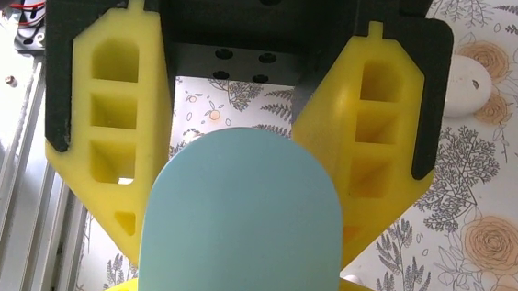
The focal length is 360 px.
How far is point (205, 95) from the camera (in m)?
0.32
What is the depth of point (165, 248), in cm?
6.8
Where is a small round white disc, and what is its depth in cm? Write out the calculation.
Location: (468, 83)
Edges: (465, 115), (473, 59)
Size in pixels = sqrt((473 - 465)^2 + (115 - 59)^2) = 57 px
Actual size: about 4.4 cm
Distance from the camera = focal length * actual size / size in pixels = 360 * 4.4 / 57 = 27.8 cm
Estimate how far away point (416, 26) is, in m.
0.09
